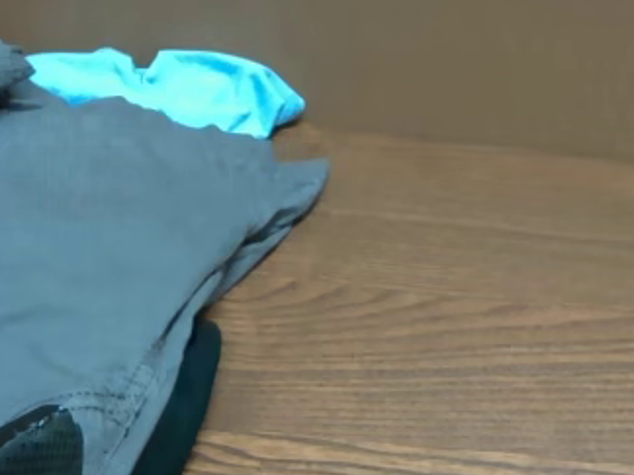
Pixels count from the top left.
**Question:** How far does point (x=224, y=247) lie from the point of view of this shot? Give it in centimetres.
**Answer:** 36.2

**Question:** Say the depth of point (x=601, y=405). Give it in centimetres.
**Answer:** 32.3

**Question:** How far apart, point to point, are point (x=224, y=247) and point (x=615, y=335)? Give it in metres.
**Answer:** 0.239

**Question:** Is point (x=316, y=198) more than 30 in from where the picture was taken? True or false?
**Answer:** False

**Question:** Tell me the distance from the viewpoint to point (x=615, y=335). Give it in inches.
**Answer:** 14.6

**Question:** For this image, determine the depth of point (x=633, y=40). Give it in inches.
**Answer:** 20.9

